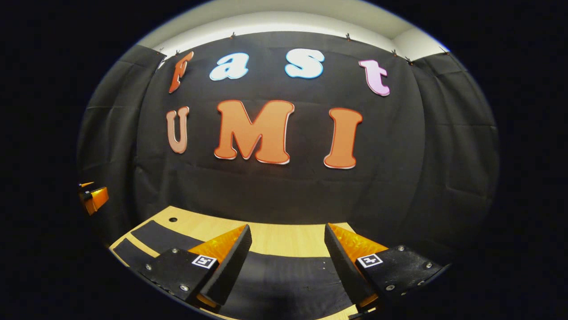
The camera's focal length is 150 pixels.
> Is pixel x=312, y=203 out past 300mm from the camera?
yes
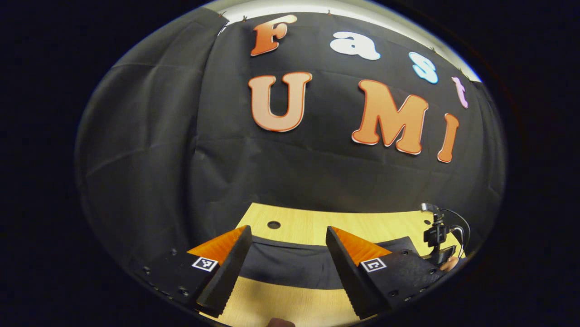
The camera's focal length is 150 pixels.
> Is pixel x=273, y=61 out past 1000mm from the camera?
no
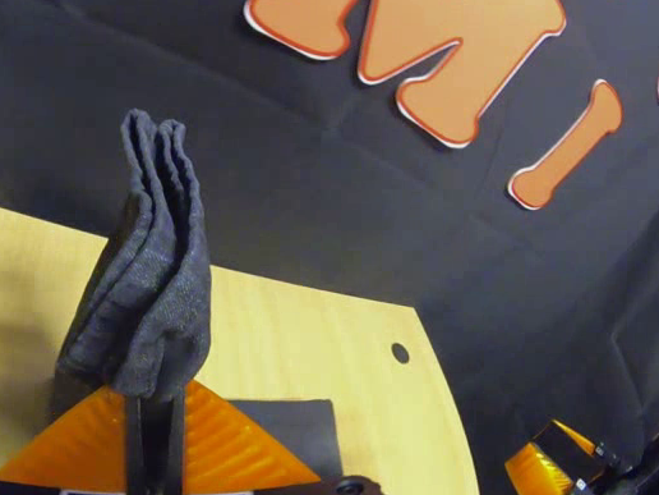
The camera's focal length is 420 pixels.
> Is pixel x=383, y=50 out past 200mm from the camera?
yes
